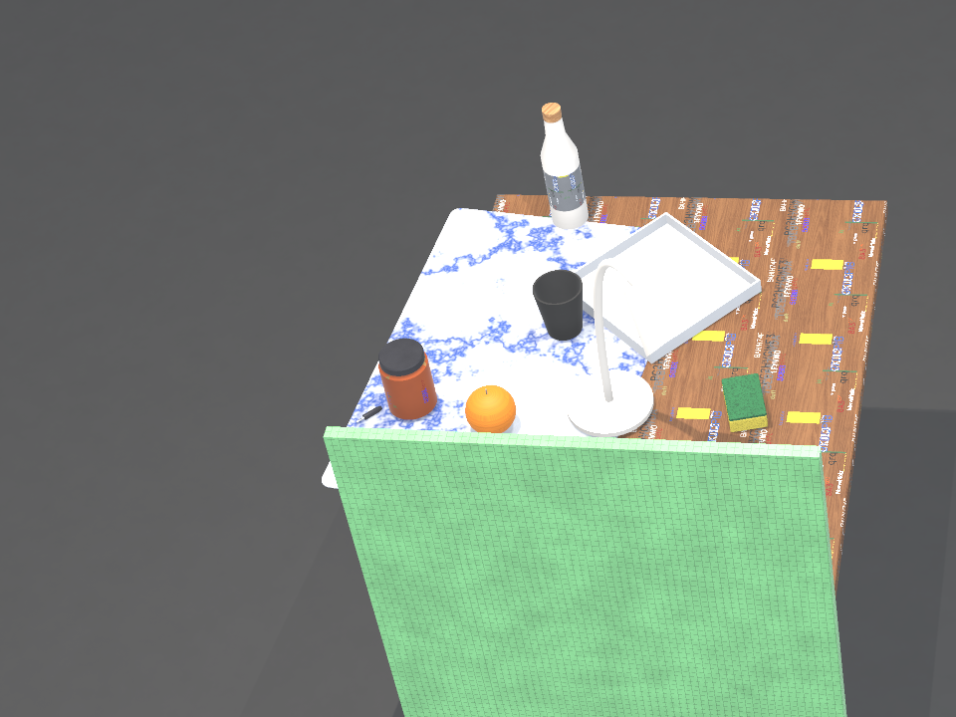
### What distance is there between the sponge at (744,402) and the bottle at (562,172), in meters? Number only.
0.53

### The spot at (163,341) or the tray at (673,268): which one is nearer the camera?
tray at (673,268)

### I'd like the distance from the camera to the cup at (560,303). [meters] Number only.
3.97

